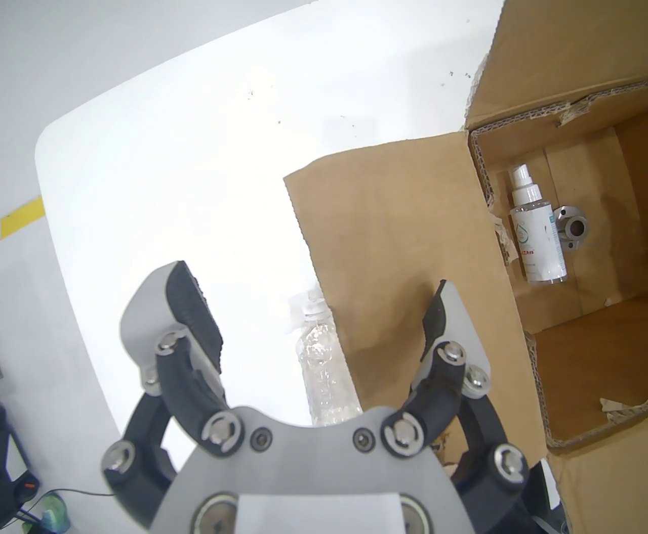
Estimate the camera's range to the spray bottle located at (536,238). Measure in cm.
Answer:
26.0 cm or so.
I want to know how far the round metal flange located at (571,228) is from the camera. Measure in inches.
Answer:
Roughly 10.6 in.
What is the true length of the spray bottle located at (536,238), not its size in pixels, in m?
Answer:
It's about 0.138 m long.
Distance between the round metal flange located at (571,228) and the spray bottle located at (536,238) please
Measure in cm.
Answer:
About 6.2 cm.
